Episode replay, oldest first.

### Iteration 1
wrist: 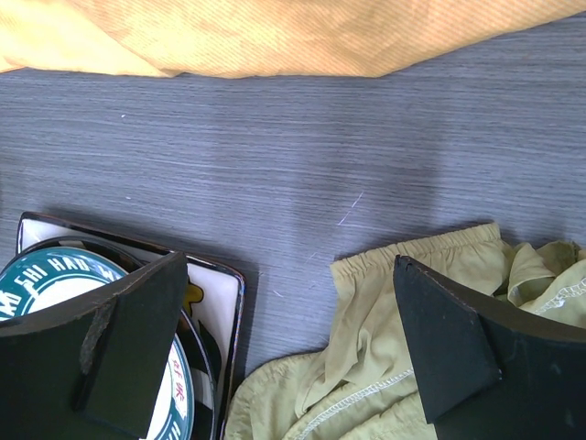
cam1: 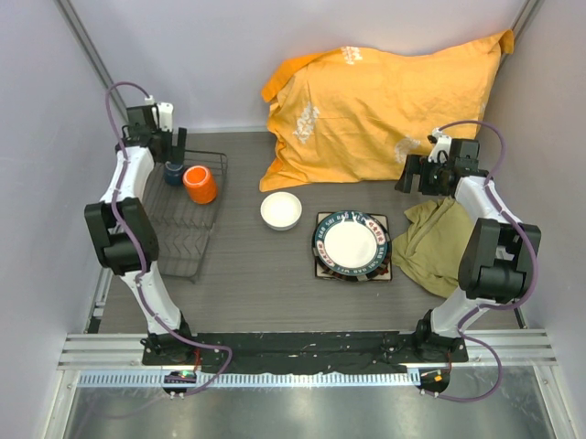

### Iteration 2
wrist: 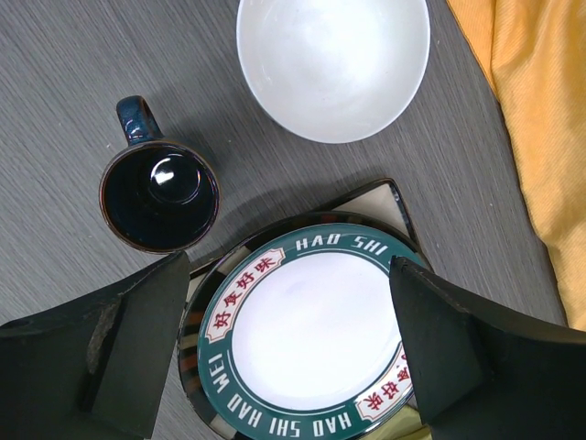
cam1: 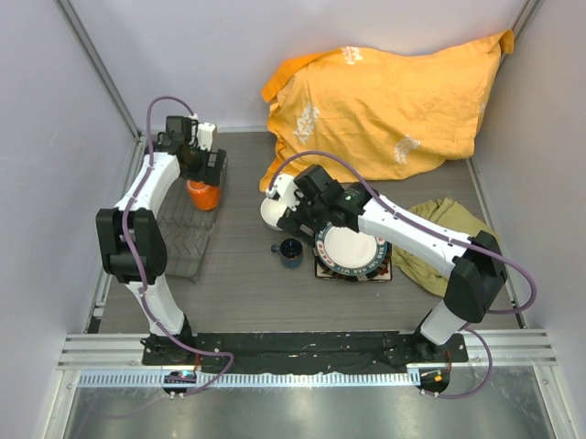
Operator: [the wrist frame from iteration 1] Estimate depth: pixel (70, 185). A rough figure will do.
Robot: ~0.30 meters.
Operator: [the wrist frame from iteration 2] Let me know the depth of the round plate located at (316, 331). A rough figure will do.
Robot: ~0.30 meters.
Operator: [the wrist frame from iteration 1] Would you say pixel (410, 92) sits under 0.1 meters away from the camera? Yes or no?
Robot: No.
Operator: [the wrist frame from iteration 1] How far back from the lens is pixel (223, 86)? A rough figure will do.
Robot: ~0.25 meters.
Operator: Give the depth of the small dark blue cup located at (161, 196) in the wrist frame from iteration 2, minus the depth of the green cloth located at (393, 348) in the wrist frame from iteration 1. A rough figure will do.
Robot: 0.05 meters.
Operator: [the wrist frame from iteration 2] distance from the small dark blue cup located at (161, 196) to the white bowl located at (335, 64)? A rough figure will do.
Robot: ~0.16 meters.
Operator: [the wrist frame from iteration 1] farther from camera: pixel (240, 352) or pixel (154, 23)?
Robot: Pixel (240, 352).
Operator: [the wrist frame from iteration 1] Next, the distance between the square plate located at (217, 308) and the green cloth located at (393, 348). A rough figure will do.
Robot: ~0.13 meters.
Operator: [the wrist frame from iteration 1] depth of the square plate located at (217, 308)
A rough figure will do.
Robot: ~0.26 meters.
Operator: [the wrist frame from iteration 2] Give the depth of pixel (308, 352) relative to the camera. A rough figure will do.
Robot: ~0.30 meters.
